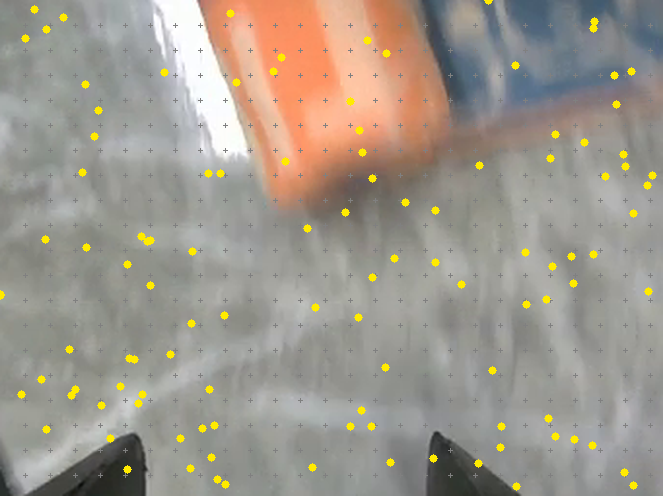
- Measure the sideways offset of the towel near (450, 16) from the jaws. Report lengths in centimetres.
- Roughly 4.6 centimetres to the right for the towel near (450, 16).
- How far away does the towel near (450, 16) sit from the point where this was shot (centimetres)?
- I'd estimate 22.4 centimetres.
